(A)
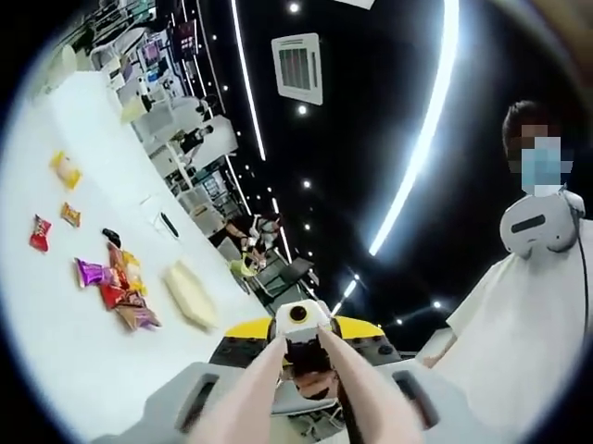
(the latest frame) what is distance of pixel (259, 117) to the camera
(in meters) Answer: 3.68 meters.
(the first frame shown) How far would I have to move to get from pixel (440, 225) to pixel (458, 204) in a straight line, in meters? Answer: 0.41 meters.
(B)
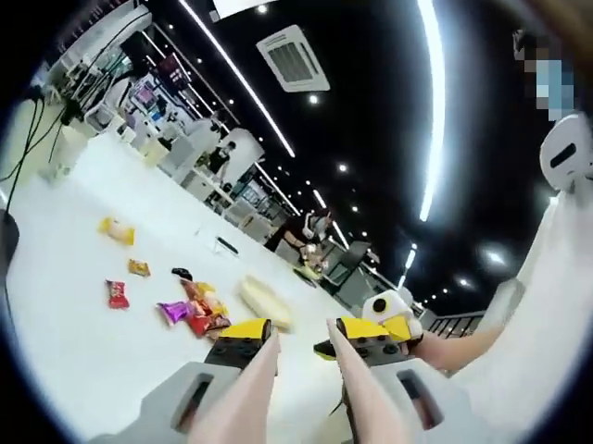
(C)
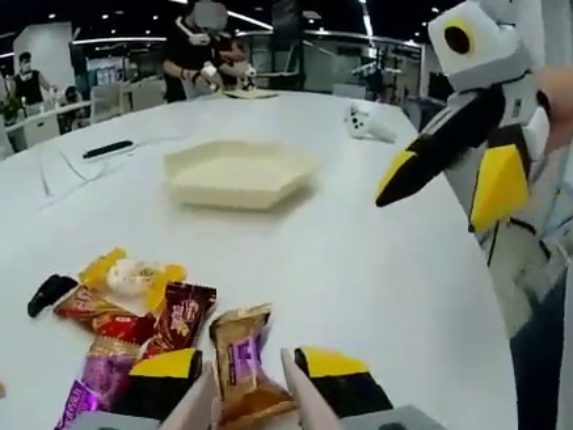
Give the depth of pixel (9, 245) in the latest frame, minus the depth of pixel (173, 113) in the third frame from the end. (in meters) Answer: -1.06 meters.
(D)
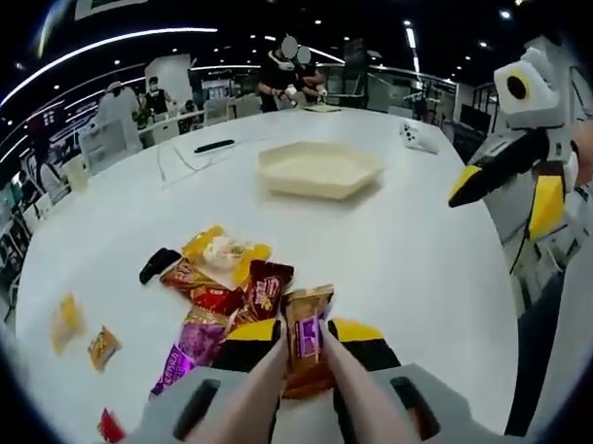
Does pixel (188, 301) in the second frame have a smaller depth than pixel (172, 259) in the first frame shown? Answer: Yes.
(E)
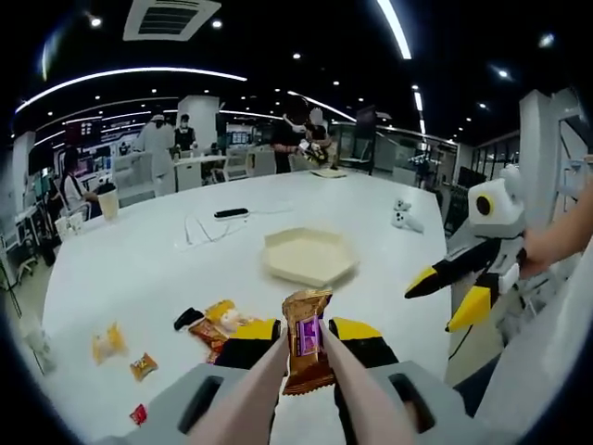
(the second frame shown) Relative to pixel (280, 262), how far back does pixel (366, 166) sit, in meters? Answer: 1.68 meters.
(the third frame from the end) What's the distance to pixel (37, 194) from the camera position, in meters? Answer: 0.32 meters.
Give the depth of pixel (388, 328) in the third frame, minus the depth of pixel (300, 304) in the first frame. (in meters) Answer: -0.08 meters.
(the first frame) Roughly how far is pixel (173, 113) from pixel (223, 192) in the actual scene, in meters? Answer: 3.88 meters.
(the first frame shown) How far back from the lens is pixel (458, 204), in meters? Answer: 1.66 meters.
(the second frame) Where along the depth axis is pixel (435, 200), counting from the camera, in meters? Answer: 2.57 meters.
